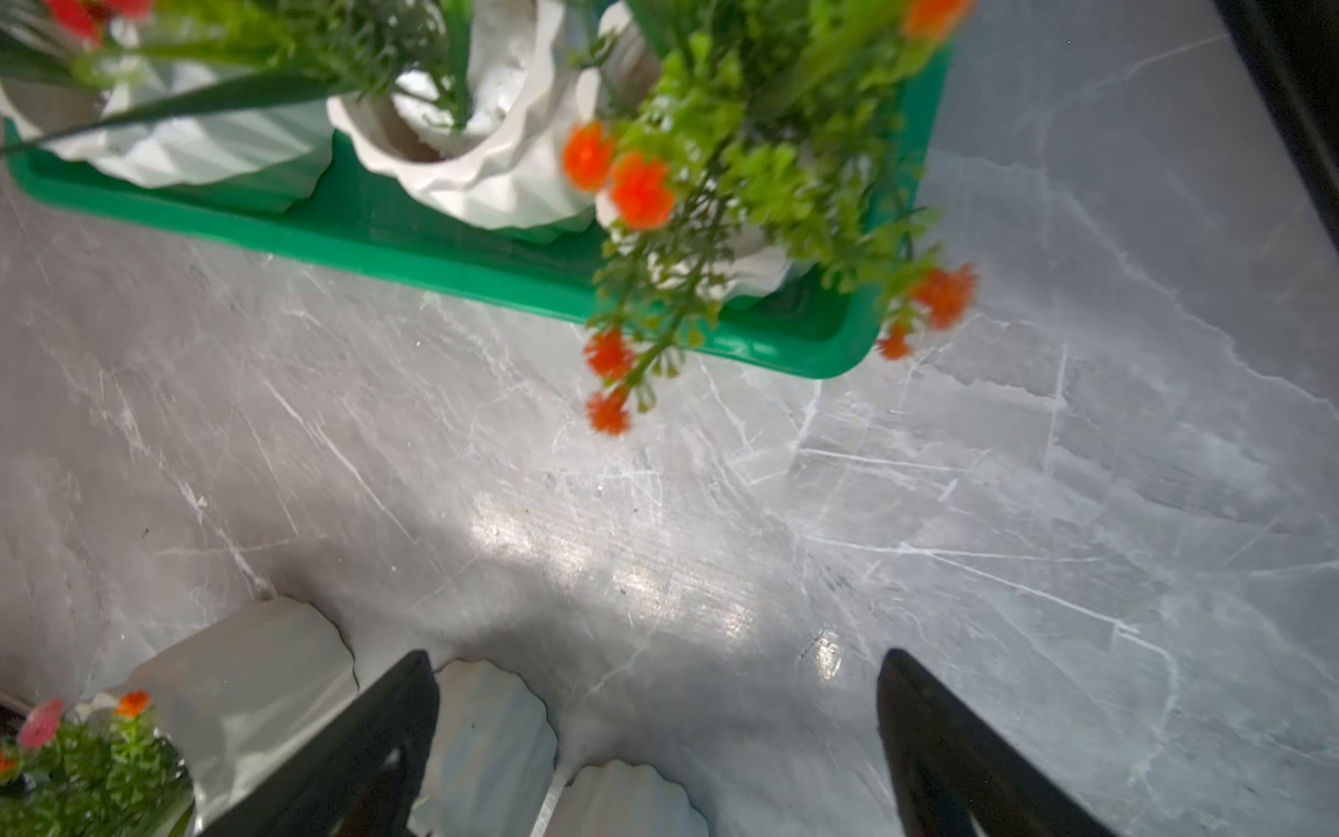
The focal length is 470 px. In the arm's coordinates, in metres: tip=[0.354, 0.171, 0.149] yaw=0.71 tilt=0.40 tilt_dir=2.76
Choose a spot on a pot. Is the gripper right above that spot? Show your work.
Pot: at (501, 173)
Going straight down, the gripper lands at: (712, 489)
Offset right in the image ≈ -0.065 m
Offset up in the image ≈ 0.115 m
Image right, in the arm's axes = (cos(yaw), sin(yaw)) = (cos(0.71), sin(0.71)) = (0.758, 0.652)
Image up, in the arm's axes = (-sin(yaw), cos(yaw)) = (-0.652, 0.758)
Move = offset right × image right + offset up × image up = -0.065 × (0.758, 0.652) + 0.115 × (-0.652, 0.758) = (-0.124, 0.045) m
New position = tip + move = (0.354, 0.171) + (-0.124, 0.045) = (0.230, 0.216) m
Length of the move = √((-0.124)² + 0.045²) = 0.132 m
Lined up (within 0.02 m)? 0.132 ≥ 0.02, so no
